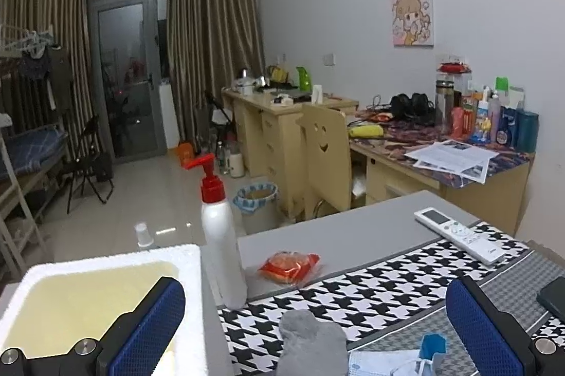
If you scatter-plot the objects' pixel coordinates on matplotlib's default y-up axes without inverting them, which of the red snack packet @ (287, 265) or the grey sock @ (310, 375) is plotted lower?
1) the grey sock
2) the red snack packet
2) the red snack packet
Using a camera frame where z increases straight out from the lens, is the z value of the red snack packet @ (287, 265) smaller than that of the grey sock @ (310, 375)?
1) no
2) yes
1) no
